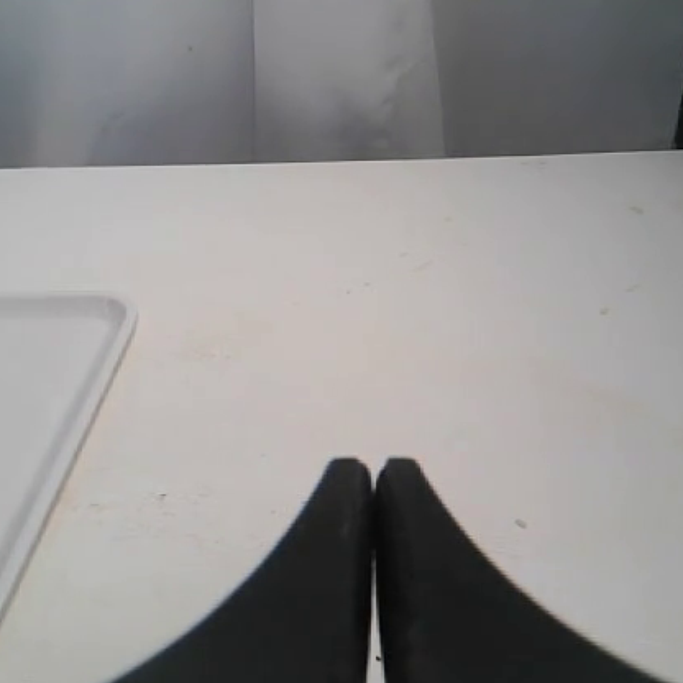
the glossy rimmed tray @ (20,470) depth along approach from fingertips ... 238 mm.
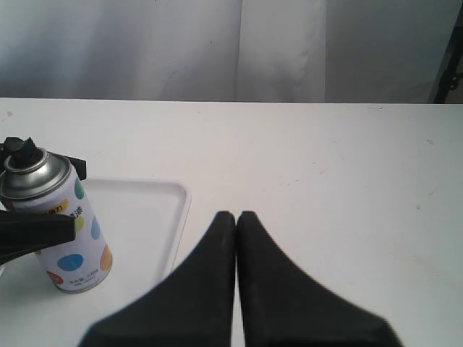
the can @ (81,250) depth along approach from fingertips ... 180 mm.
